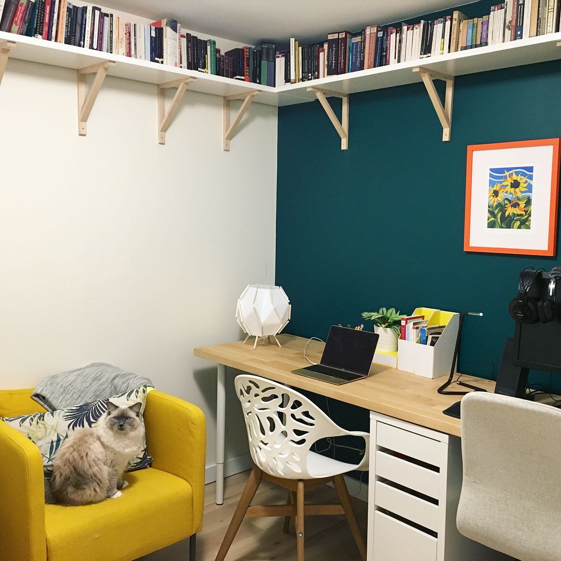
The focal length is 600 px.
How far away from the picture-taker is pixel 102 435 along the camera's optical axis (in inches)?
92.0

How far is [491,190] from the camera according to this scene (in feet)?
8.61

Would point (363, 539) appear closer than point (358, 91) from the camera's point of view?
Yes

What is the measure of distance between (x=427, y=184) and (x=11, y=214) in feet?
6.28

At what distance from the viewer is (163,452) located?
2.60 meters

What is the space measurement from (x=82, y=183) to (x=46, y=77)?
0.49 m

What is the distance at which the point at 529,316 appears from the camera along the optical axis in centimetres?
202

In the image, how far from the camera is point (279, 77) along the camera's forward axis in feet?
10.6

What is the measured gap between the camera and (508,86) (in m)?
2.55

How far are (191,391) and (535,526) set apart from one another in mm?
2059

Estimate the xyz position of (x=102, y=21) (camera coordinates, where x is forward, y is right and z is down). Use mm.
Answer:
(2621, -778, -1129)

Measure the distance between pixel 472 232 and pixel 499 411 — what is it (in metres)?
1.19

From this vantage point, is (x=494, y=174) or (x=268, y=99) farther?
(x=268, y=99)

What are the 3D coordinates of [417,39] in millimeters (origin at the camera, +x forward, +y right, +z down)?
(2631, 599, -1056)

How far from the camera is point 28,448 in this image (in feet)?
6.66

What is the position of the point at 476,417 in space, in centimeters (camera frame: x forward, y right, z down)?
(177, 57, 40)

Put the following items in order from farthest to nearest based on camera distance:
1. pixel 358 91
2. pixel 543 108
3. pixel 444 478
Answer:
1. pixel 358 91
2. pixel 543 108
3. pixel 444 478

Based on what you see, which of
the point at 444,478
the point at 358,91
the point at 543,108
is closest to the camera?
the point at 444,478

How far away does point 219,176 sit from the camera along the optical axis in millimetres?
3395

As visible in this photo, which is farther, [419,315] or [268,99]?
[268,99]

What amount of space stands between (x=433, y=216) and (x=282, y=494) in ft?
5.57

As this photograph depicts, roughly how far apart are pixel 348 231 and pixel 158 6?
1.46 meters

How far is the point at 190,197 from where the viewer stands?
3287 mm
